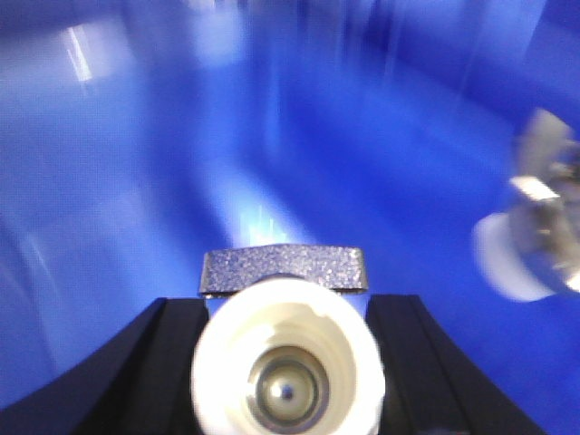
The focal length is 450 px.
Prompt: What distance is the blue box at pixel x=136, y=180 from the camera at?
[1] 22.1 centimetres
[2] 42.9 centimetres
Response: 2

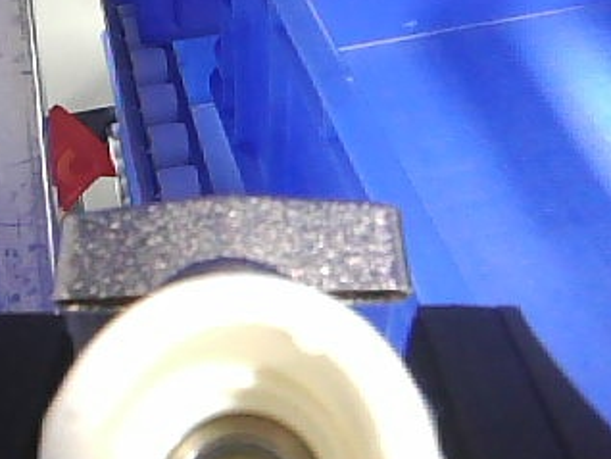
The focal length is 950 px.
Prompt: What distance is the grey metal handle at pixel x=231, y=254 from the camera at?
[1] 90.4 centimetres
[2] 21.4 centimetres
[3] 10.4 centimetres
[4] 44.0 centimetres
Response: 3

